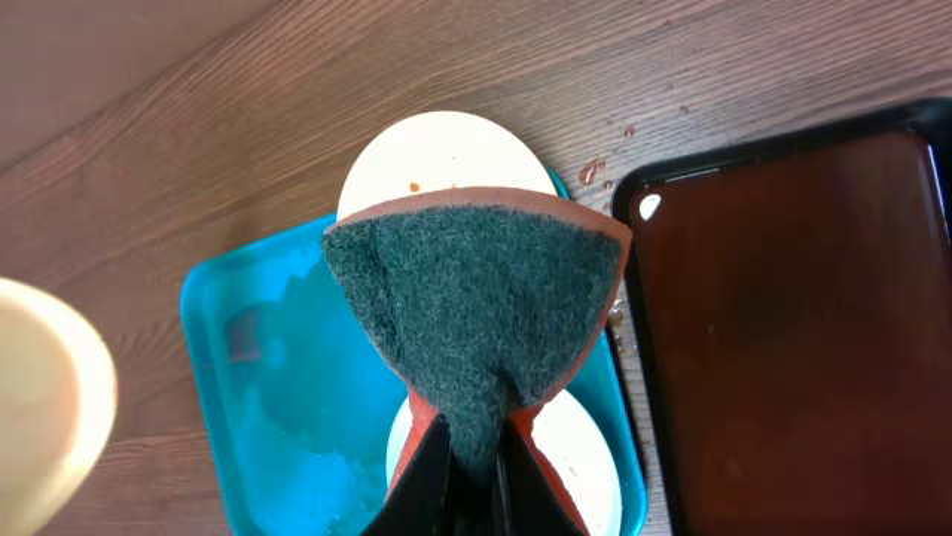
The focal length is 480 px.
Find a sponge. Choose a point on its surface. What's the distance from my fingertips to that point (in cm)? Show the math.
Where the fingertips would meet: pixel (470, 443), depth ≈ 9.5 cm
Sponge: pixel (478, 268), depth ≈ 8.3 cm
Forward = object depth - fingertip depth = 8.3 - 9.5 = -1.2 cm
Right of the fingertips ≈ 0.1 cm
Down from the fingertips ≈ -3.4 cm
Straight-line distance = √(forward² + right² + down²) = √((-1.2)² + 0.1² + (-3.4)²) = 3.6 cm
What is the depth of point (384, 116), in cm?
41.4
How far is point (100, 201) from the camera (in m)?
0.566
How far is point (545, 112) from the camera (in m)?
0.362
